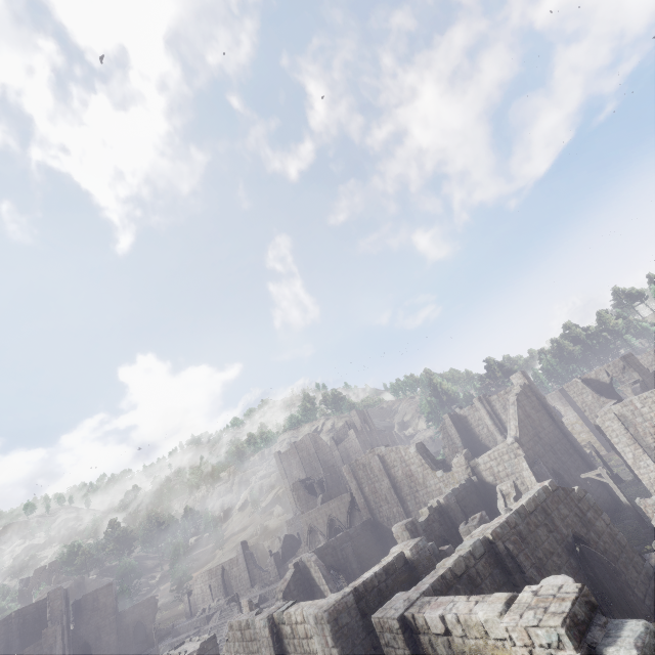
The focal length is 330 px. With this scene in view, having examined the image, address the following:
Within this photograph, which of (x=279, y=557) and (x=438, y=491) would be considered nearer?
(x=438, y=491)

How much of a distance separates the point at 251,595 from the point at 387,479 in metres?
27.6

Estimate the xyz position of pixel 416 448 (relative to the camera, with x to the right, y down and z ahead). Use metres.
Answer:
(8.68, 11.90, 32.12)

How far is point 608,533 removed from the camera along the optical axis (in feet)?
49.3

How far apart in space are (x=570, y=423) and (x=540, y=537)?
51424 millimetres

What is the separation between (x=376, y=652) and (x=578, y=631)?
903 cm

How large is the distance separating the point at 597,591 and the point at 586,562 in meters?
0.99

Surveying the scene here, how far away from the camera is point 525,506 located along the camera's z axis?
1358 centimetres

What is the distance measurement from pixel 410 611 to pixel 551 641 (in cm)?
417

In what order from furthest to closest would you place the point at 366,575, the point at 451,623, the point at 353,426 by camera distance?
the point at 353,426 → the point at 366,575 → the point at 451,623

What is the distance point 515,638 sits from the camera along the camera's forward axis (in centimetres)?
610

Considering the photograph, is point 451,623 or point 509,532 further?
point 509,532

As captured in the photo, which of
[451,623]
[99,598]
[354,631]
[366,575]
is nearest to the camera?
[451,623]

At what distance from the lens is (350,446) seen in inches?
2509

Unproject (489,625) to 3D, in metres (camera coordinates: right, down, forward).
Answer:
(3.38, 6.21, 6.82)

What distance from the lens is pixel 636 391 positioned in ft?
102

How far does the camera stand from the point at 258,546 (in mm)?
67062

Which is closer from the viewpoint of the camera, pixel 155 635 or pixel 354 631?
pixel 354 631

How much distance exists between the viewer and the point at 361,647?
1116 centimetres

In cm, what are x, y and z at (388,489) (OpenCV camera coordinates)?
(636, 1695, 3422)

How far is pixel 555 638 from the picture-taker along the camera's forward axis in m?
5.57

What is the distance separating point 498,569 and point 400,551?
4.41m

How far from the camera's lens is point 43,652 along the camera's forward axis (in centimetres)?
3841
